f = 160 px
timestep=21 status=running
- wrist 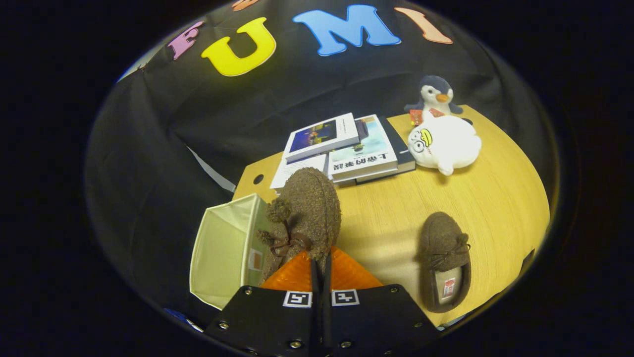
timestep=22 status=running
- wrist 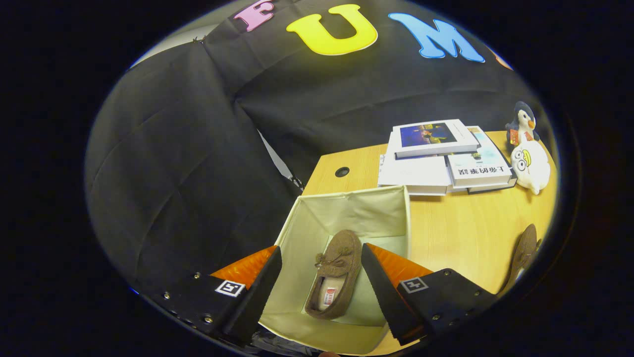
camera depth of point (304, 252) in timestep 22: 280mm
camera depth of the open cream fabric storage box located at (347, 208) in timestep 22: 284mm
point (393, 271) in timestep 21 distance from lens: 246mm
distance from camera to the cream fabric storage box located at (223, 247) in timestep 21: 340mm
